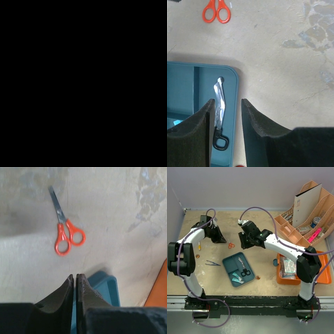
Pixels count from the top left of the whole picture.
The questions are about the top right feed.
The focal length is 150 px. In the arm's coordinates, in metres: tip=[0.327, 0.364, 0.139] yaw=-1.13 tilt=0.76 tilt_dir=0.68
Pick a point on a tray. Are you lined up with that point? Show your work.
Tray: at (176, 80)
Where the gripper would land if lowered vertically: (243, 83)
Gap right in the picture ≈ -0.129 m
Gap up in the picture ≈ 0.002 m
Picture right, in the arm's axes = (cos(yaw), sin(yaw)) = (cos(-1.13), sin(-1.13)) = (0.427, -0.904)
Picture up, in the arm's axes = (-sin(yaw), cos(yaw)) = (0.904, 0.427)
Move = gap right × picture right + gap up × picture up = -0.129 × (0.427, -0.904) + 0.002 × (0.904, 0.427) = (-0.053, 0.117) m
Target = tip + move = (0.327, 0.364) + (-0.053, 0.117) = (0.274, 0.481) m
Length of the move = √((-0.053)² + 0.117²) = 0.128 m
Lined up (within 0.02 m)? 0.128 ≥ 0.02, so no
